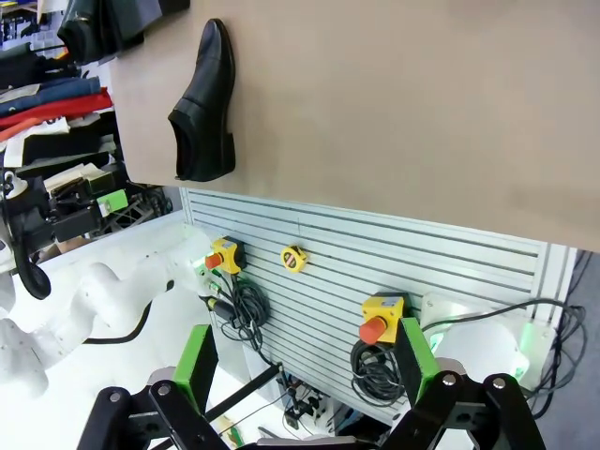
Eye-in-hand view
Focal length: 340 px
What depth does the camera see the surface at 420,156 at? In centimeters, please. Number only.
35.3

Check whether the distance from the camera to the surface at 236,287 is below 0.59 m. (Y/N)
N.

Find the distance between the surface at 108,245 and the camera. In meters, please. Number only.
1.799

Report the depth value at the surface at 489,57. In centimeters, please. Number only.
26.0

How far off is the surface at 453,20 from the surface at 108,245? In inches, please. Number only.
79.4

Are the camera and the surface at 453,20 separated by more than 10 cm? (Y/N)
Y.

